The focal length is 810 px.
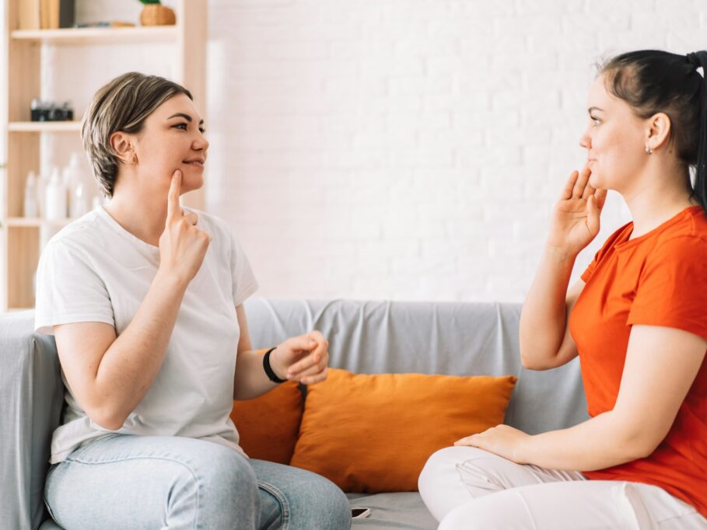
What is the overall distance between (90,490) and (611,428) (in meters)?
1.00

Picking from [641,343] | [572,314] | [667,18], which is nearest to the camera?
[641,343]

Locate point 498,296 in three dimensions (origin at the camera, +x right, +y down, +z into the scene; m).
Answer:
(0.59, 0.13, 3.35)

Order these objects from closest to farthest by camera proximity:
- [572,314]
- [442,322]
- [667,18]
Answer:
[572,314], [442,322], [667,18]

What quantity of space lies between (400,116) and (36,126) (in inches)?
59.9

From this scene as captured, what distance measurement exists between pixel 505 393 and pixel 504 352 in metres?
0.15

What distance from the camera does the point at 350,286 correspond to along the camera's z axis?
3449 mm

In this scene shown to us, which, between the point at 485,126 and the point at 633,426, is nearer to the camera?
the point at 633,426

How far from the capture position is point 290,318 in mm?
2474

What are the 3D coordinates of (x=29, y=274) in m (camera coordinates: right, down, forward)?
(-1.45, 0.04, 3.63)

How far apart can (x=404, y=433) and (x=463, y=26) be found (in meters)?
1.83

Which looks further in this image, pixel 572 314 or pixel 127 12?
pixel 127 12

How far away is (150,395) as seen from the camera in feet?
5.66

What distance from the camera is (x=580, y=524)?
4.50ft

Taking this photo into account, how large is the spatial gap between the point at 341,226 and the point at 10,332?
186cm

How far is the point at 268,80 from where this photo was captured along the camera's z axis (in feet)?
11.3

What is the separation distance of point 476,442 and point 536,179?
1816 millimetres

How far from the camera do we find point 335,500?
1.76 metres

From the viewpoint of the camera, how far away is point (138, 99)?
5.92ft

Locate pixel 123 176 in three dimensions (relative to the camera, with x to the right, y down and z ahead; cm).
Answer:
(-52, -20, 184)

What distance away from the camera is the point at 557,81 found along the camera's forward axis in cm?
326

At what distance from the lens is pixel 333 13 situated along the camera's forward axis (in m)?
3.38

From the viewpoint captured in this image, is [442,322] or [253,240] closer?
[442,322]
